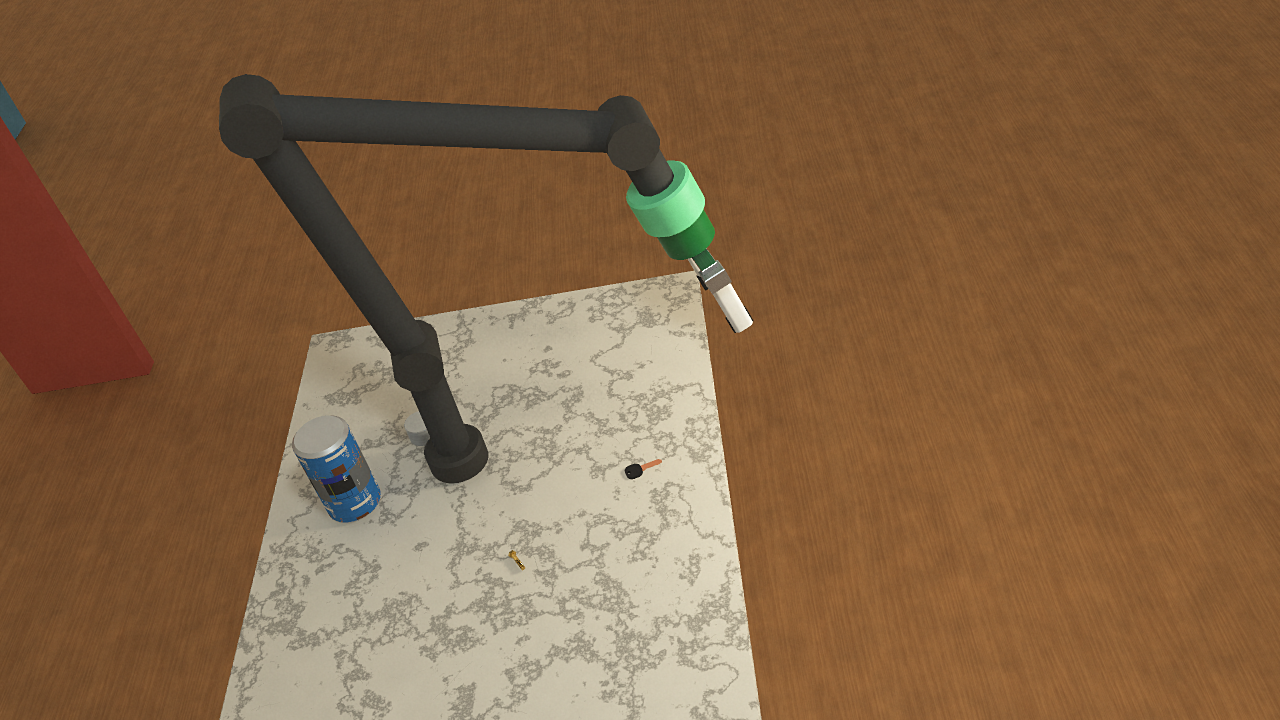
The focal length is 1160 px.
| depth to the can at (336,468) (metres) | 1.30 |
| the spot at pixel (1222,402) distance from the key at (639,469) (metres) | 1.44 |
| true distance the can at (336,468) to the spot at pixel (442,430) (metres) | 0.13 |
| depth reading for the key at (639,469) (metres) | 1.35 |
